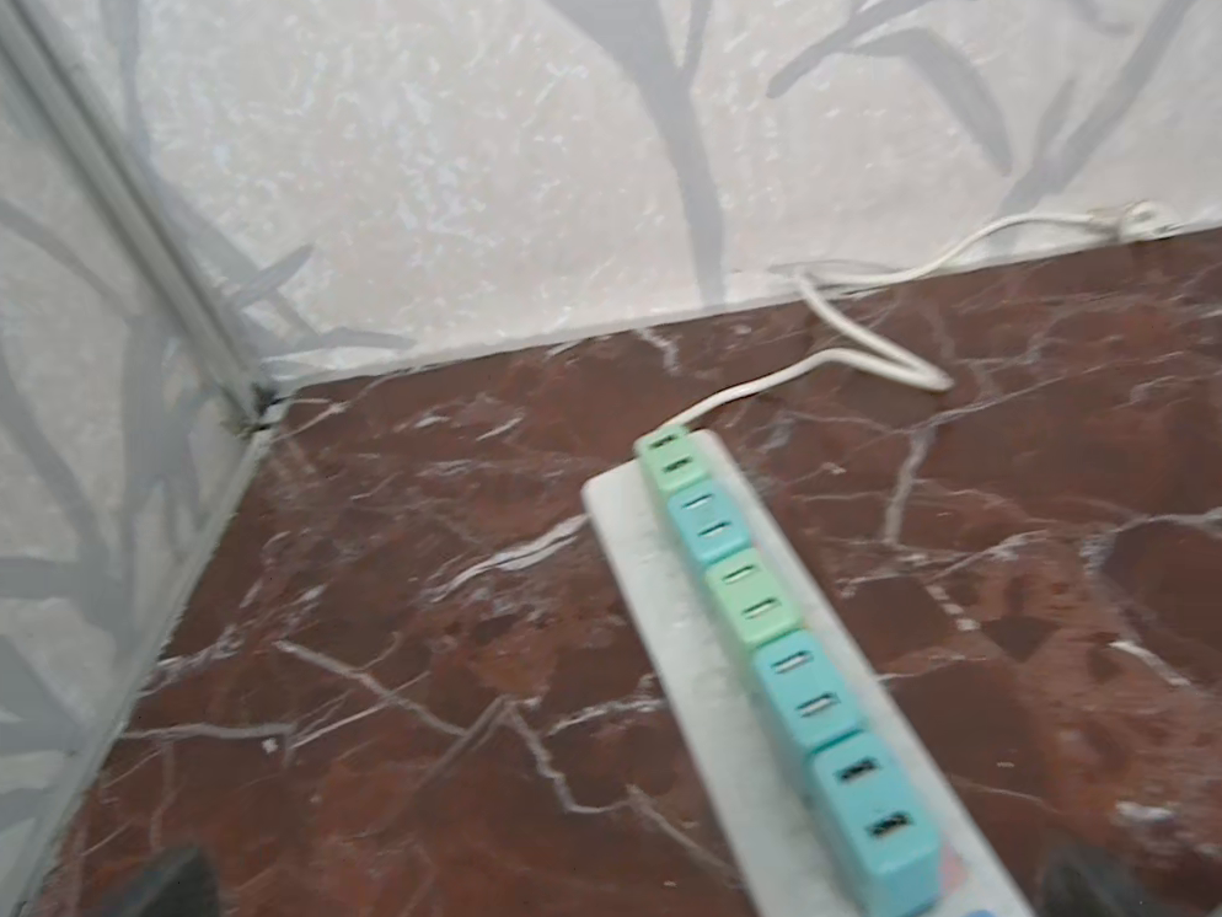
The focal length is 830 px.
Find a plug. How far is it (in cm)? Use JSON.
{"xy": [883, 841], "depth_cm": 24.9}
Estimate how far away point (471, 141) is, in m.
0.568
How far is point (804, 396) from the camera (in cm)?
51.0
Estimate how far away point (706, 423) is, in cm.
51.4
